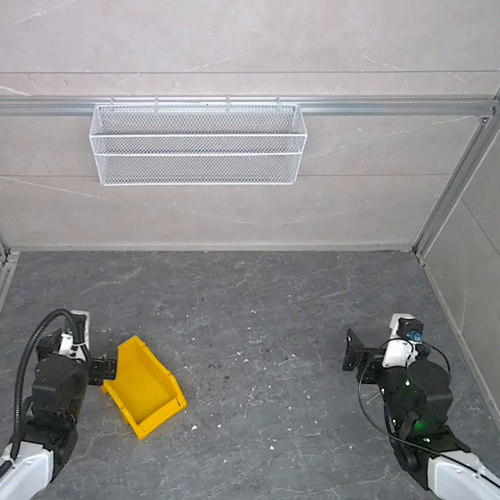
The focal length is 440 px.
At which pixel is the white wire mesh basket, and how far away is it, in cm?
(126, 150), 90.4 cm
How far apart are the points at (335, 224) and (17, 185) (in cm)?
84.5
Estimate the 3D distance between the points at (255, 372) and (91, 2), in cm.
80.4
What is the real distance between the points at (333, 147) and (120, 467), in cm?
84.7
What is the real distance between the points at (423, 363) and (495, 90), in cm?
66.7
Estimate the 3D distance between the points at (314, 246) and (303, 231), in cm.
8.0
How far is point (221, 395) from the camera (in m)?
0.956
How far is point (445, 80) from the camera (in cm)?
91.8
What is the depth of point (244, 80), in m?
0.911
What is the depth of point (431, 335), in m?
1.058
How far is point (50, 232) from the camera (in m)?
1.229
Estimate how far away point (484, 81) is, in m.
0.920
